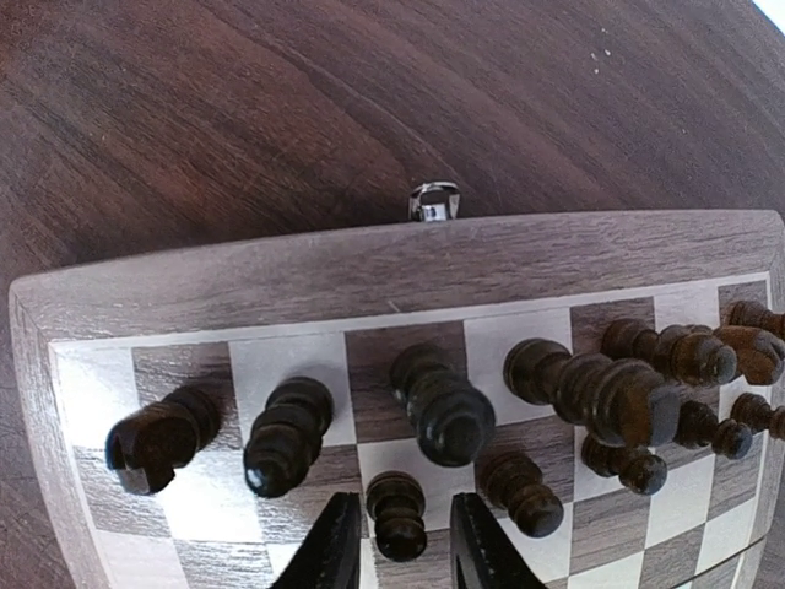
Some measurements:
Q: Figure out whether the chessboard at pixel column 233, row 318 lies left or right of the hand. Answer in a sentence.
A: With respect to the fingers, the chessboard at pixel column 233, row 318 is located on the left.
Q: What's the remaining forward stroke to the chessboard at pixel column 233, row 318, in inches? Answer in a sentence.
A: Counting only the direction the gripper points, the chessboard at pixel column 233, row 318 is ahead of the jaw tips by 1.1 inches.
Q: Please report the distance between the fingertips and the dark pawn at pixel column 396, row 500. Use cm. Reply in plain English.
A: Straight-line range from the fingertips to the dark pawn at pixel column 396, row 500: 0.5 centimetres.
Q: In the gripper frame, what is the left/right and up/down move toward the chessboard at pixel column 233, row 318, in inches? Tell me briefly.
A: Go 1.7 inches to the left and 1.6 inches up.
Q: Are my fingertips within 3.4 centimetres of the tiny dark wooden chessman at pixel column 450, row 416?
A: nope
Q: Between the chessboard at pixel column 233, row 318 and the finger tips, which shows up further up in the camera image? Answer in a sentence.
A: In the camera image, the chessboard at pixel column 233, row 318 appears further up.
